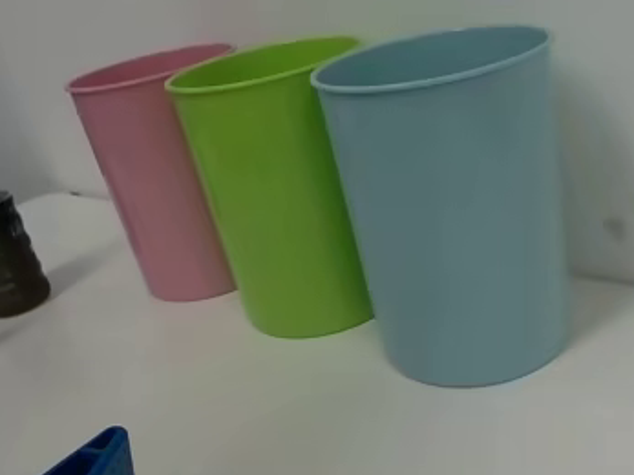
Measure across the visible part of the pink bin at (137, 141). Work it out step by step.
Real size ≈ 25.0 cm
Opposite edges: (149, 56), (151, 291)
Size in pixels = √((151 - 149)² + (291 - 56)²) = 235 px
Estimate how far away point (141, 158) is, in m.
0.648
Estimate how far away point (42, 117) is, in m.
1.053
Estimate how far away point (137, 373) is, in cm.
61.4
